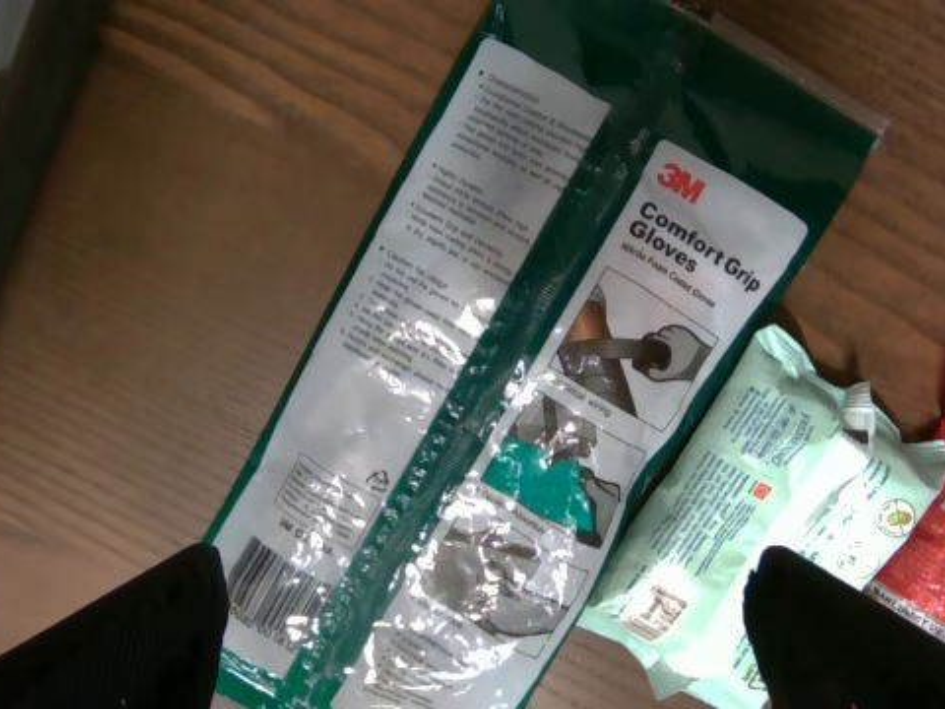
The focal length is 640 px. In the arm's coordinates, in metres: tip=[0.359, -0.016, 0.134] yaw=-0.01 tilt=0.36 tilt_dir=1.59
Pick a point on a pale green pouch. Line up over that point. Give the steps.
Pale green pouch: pixel (798, 475)
Spot straight below the gripper: (482, 416)
Offset right in the image ≈ 0.106 m
Offset up in the image ≈ -0.016 m
Image right, in the arm's axes = (cos(yaw), sin(yaw)) = (cos(-0.01), sin(-0.01)) = (1.000, -0.010)
Image up, in the arm's axes = (-sin(yaw), cos(yaw)) = (0.010, 1.000)
Move = offset right × image right + offset up × image up = 0.106 × (1.000, -0.010) + (-0.016) × (0.010, 1.000) = (0.106, -0.017) m
Goal = tip + move = (0.359, -0.016) + (0.106, -0.017) = (0.465, -0.033) m
Distance to move = √(0.106² + (-0.017)²) = 0.107 m
Lined up before the move (within 0.02 m)? 0.107 ≥ 0.02, so no
